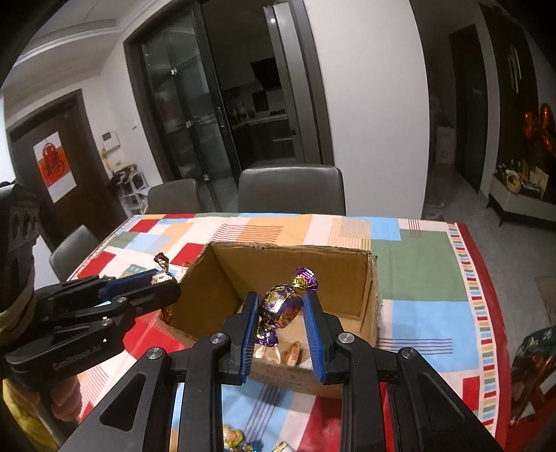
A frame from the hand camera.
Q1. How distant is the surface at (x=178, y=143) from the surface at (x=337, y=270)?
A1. 1888 mm

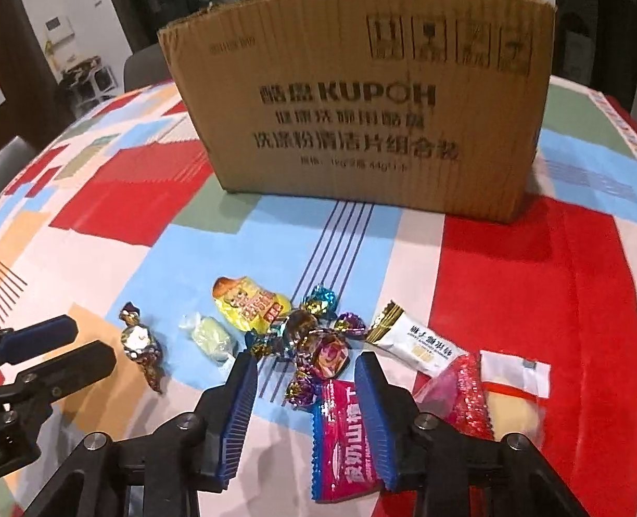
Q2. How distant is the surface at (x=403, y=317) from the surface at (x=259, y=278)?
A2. 92 mm

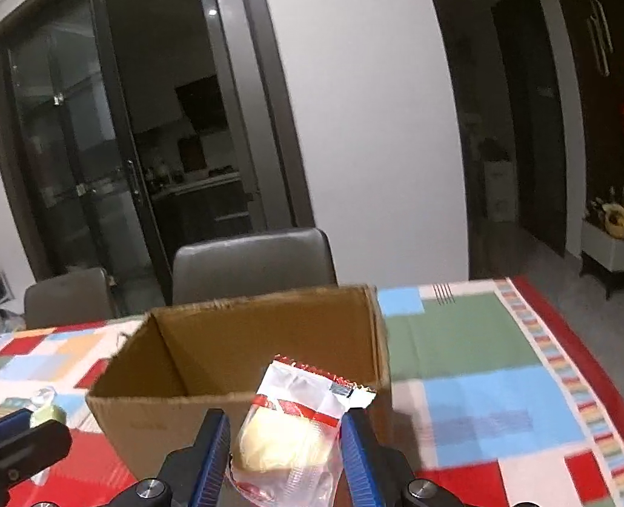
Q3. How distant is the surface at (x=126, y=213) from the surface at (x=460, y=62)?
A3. 3174 mm

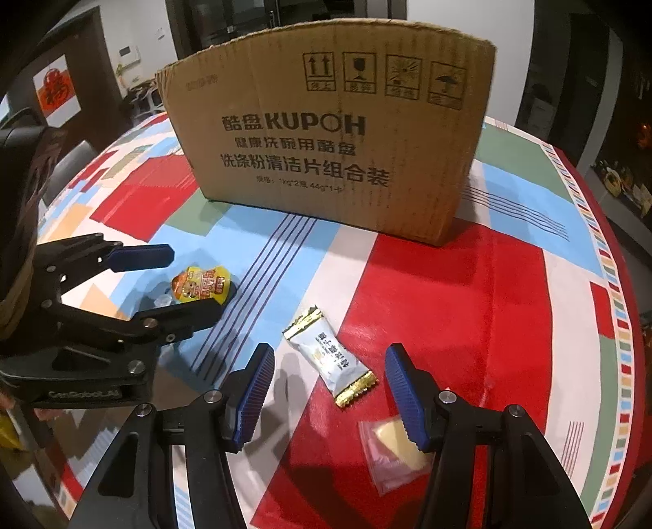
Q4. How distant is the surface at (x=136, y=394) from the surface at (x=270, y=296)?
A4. 109 mm

